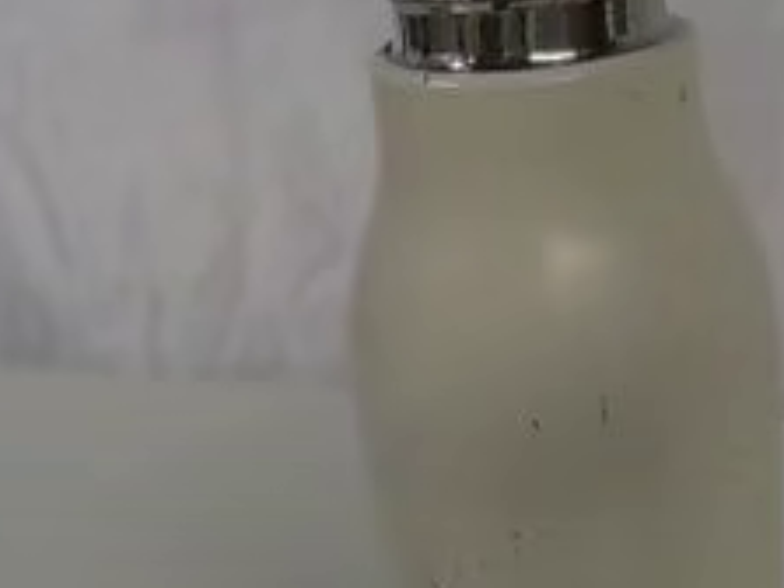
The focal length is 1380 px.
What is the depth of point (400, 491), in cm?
19.6
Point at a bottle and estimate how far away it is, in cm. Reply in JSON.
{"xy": [568, 397], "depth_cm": 18.0}
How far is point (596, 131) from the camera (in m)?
0.18
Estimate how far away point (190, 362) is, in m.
0.69
